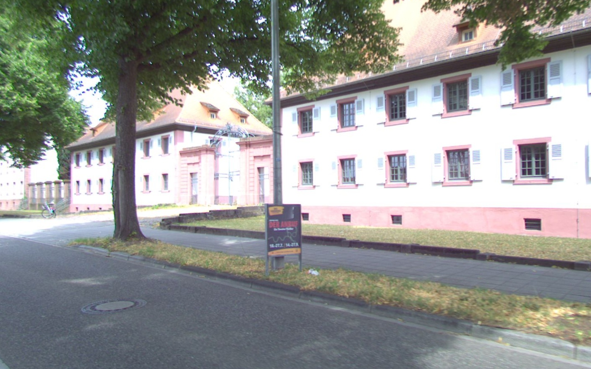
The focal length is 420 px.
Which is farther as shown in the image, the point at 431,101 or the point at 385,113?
the point at 385,113

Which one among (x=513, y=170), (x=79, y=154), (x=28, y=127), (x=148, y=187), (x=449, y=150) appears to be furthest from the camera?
(x=79, y=154)

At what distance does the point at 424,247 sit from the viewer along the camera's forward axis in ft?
30.3

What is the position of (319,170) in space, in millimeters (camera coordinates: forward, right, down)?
(23487, 1358, -776)

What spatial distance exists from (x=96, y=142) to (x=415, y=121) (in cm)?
3643

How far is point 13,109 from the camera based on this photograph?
29.5 metres

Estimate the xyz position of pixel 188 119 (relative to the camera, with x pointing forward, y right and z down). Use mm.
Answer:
(34953, -8630, -5141)

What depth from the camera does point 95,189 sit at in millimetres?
45699

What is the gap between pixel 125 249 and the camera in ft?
34.0

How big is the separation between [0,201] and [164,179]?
169 feet

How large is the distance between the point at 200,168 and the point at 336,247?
23.6 m

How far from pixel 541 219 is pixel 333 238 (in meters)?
9.48

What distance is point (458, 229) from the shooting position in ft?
49.8

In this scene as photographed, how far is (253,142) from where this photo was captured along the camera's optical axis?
28102 millimetres

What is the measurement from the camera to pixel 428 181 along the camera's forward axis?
18.7 m

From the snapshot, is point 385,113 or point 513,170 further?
point 385,113

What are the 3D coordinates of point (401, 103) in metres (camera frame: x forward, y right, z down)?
(23.89, 6.15, -4.59)

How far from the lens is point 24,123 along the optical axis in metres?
30.1

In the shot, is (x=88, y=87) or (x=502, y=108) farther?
(x=502, y=108)

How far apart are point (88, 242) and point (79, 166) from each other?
136ft

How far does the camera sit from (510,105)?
16.3 meters

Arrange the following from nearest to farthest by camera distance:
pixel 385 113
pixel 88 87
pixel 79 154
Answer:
pixel 88 87, pixel 385 113, pixel 79 154

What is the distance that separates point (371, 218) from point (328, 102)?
22.2 feet
